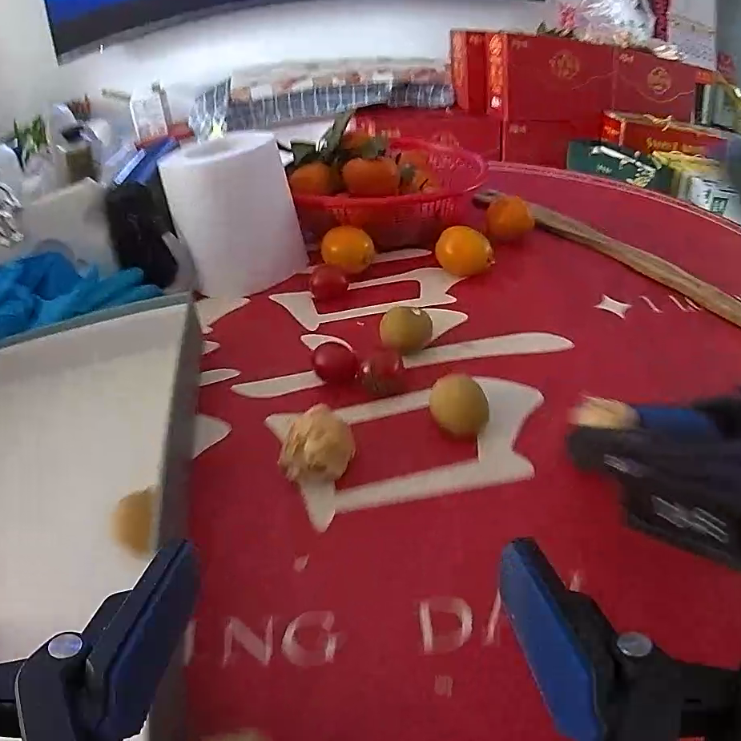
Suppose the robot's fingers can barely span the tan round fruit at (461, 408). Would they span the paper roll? no
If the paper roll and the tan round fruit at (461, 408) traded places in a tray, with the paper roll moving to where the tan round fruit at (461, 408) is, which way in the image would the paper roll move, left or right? right
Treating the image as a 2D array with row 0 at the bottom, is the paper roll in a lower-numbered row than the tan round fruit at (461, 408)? no
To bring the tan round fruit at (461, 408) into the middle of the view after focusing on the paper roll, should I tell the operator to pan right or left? right
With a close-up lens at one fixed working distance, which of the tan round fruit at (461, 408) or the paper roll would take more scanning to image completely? the paper roll
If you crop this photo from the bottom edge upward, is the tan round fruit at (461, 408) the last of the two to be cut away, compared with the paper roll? no
